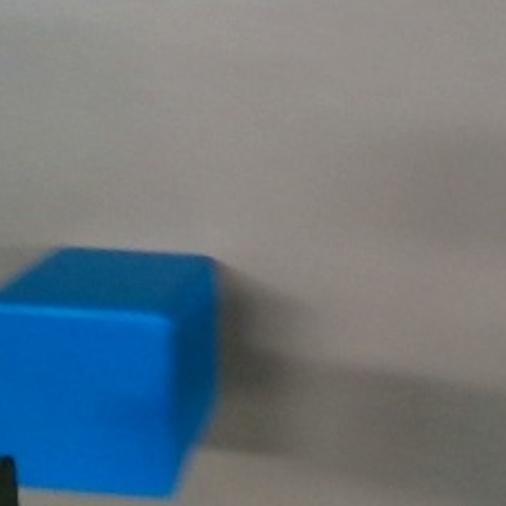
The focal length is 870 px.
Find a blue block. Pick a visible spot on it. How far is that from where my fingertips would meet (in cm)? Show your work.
Where the fingertips would meet: at (278, 484), depth ≈ 16.4 cm
Blue block: at (96, 371), depth ≈ 20.8 cm
Forward = object depth - fingertip depth = 20.8 - 16.4 = 4.4 cm
Right of the fingertips ≈ -4.7 cm
Down from the fingertips ≈ -1.1 cm
Distance = √(forward² + right² + down²) = √(4.4² + (-4.7)² + (-1.1)²) = 6.5 cm
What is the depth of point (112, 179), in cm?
25.3
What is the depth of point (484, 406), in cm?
25.8
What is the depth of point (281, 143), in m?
0.248
